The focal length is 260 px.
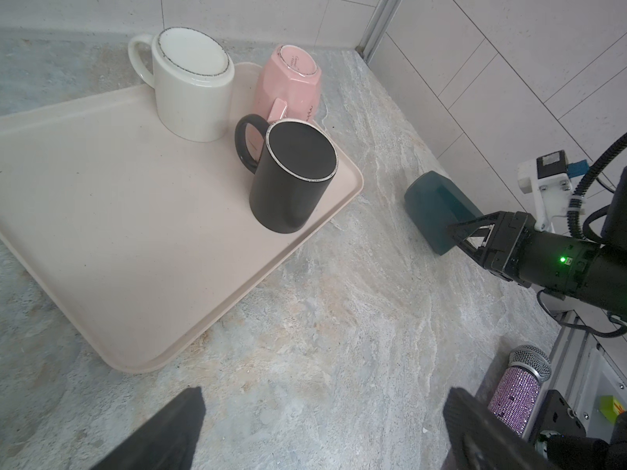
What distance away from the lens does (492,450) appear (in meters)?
0.064

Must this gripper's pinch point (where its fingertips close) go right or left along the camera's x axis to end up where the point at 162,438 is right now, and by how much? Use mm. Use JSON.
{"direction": "left", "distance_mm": 44}

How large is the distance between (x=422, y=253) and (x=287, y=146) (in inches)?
10.90

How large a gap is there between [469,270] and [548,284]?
0.188 m

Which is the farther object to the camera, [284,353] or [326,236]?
[326,236]

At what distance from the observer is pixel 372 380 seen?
0.963ft

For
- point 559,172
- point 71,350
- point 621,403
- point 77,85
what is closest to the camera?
point 71,350

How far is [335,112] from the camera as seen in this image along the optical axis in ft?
1.634

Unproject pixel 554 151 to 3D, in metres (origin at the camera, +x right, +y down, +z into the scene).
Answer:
(0.444, -0.143, 0.467)

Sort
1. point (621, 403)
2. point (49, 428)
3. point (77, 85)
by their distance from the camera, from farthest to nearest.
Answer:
point (621, 403) > point (77, 85) > point (49, 428)

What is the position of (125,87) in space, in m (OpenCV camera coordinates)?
(-0.234, -0.173, 0.349)

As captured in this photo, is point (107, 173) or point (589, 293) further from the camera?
point (107, 173)

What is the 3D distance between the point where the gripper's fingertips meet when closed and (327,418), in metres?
0.205

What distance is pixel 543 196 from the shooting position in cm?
28.4

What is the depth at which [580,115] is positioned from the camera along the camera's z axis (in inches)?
16.88

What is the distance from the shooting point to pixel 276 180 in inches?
10.54

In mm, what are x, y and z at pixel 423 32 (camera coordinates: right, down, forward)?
(240, -413, 579)

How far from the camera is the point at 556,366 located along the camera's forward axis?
16.34 inches

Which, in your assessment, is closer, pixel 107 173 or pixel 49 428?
pixel 49 428

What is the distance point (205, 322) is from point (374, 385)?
19.7 centimetres

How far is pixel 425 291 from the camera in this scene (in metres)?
0.386

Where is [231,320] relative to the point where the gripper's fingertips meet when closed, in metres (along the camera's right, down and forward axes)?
(-0.087, 0.028, 0.175)

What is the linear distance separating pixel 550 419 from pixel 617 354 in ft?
0.956

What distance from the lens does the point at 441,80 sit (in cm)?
57.7

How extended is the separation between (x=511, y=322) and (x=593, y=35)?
1.438 ft

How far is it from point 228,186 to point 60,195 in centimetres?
15.3

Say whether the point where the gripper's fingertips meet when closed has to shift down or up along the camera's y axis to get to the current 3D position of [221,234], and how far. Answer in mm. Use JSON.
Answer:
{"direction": "up", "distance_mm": 55}
